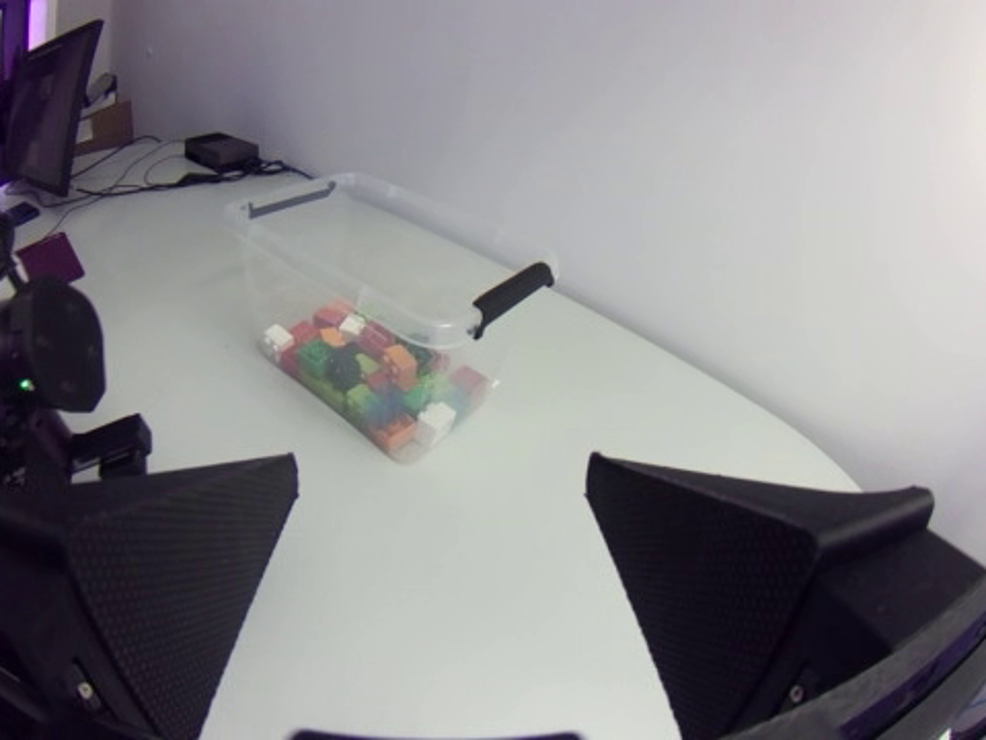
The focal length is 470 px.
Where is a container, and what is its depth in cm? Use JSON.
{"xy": [399, 356], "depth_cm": 34.4}
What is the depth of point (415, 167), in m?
0.83
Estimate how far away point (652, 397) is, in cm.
55.9
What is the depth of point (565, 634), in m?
0.31
